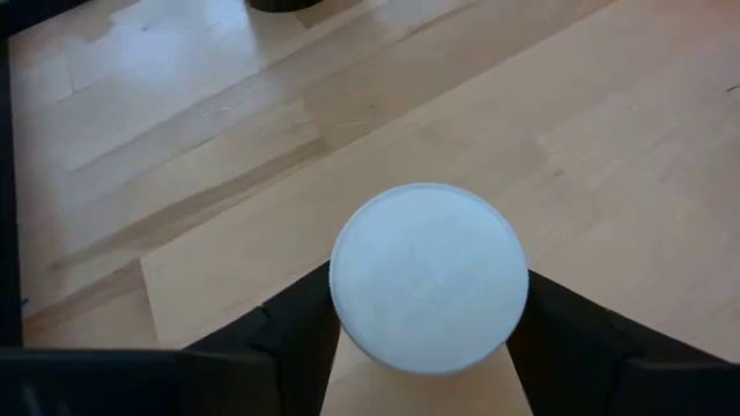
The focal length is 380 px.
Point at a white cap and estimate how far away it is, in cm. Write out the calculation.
Position in the image: (430, 277)
Edge pixels: (330, 279), (527, 279)
Apparent span = 527 - 330 = 197 px
Real span ≈ 4.2 cm
Depth = focal length × real span / apparent span = 380 × 4.2 / 197 = 8.1 cm
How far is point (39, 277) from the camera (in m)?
0.179
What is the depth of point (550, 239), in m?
0.157
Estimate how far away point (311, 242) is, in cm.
17.0
